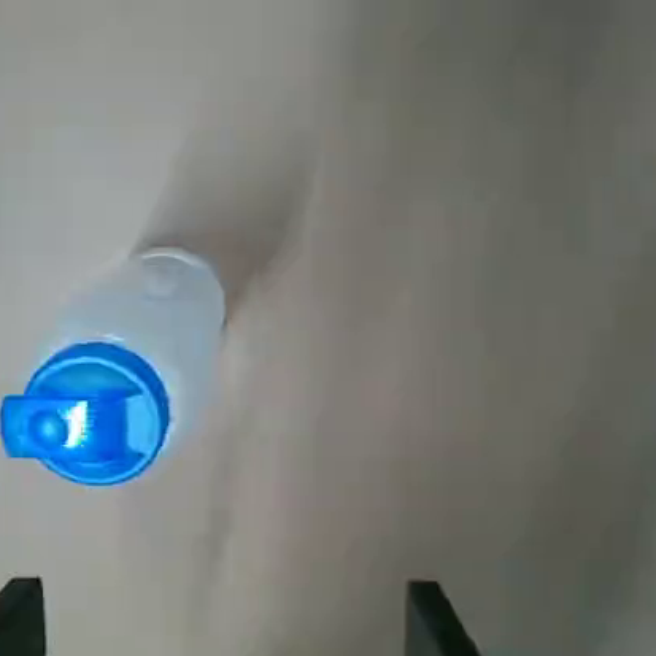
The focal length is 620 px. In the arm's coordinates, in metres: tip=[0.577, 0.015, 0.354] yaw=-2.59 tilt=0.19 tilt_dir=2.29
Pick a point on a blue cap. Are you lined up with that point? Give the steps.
Blue cap: pixel (91, 416)
Going straight down, the gripper lands at: (243, 317)
Offset right in the picture: about -0.061 m
Offset up in the picture: about 0.008 m (measured parallel to the ground, though from here the point appears below the landing spot)
Picture right, in the arm's axes = (cos(yaw), sin(yaw)) = (cos(-2.59), sin(-2.59)) = (-0.852, -0.524)
Picture up, in the arm's axes = (-sin(yaw), cos(yaw)) = (0.524, -0.852)
Move = offset right * picture right + offset up * picture up = -0.061 * (-0.852, -0.524) + 0.008 * (0.524, -0.852) = (0.056, 0.025) m
New position = tip + move = (0.577, 0.015) + (0.056, 0.025) = (0.633, 0.040) m
Distance to move = sqrt(0.056^2 + 0.025^2) = 0.061 m
Lined up (within 0.02 m)? 0.061 >= 0.02, so no
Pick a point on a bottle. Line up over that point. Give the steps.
Bottle: pixel (123, 385)
Going straight down, the gripper lands at: (243, 317)
Offset right in the picture: about -0.048 m
Offset up in the picture: about 0.019 m (measured parallel to the ground, though from here the point appears below the landing spot)
Picture right, in the arm's axes = (cos(yaw), sin(yaw)) = (cos(-2.59), sin(-2.59)) = (-0.852, -0.524)
Picture up, in the arm's axes = (-sin(yaw), cos(yaw)) = (0.524, -0.852)
Move = offset right * picture right + offset up * picture up = -0.048 * (-0.852, -0.524) + 0.019 * (0.524, -0.852) = (0.051, 0.009) m
New position = tip + move = (0.577, 0.015) + (0.051, 0.009) = (0.628, 0.024) m
Distance to move = sqrt(0.051^2 + 0.009^2) = 0.052 m
Lined up before the move (within 0.02 m)? 0.052 >= 0.02, so no
